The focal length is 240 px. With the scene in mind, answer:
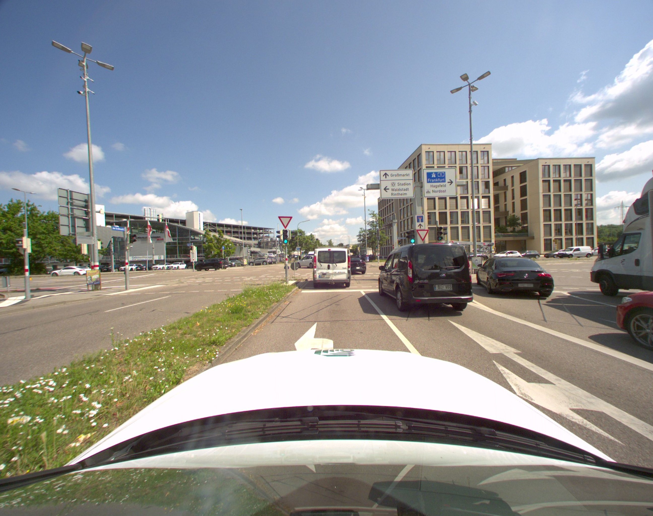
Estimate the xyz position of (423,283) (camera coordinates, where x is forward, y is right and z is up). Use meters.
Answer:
(5.90, 2.23, -0.63)

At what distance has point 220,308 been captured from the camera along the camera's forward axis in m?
6.71

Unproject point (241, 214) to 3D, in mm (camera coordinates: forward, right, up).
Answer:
(43851, -15996, 7532)

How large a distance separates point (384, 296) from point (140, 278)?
84.8 ft

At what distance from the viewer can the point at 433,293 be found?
5846mm

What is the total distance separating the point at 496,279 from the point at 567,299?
78.2 inches

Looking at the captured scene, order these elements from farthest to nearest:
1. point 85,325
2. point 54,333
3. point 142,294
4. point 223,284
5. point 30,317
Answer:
point 223,284
point 142,294
point 30,317
point 85,325
point 54,333

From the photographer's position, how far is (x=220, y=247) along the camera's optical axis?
42.8 m

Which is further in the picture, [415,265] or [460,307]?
[460,307]

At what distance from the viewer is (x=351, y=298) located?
8761 millimetres

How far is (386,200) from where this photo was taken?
49.3 ft

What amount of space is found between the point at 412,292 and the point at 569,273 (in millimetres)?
17185

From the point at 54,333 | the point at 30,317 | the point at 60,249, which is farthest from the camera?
the point at 60,249

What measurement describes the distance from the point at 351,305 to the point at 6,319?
33.0 ft

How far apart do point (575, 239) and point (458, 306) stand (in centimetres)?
7651

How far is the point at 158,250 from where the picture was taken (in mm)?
59746

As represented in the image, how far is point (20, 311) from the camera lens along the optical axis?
8.33 metres

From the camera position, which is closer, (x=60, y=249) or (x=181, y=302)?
(x=181, y=302)

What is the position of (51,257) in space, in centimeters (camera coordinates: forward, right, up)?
(4725, -5403, -17)

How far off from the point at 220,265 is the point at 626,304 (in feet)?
111

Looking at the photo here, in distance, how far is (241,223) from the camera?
43.4 meters

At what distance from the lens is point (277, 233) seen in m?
14.2

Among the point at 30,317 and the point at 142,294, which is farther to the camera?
the point at 142,294
